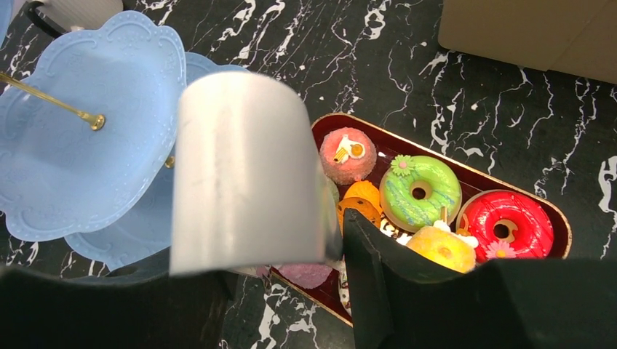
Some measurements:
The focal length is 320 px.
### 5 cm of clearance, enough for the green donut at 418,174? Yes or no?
No.

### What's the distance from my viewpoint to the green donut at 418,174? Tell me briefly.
Maybe 27.2 cm.

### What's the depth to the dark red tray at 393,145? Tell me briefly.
Somewhere near 30.5 cm.

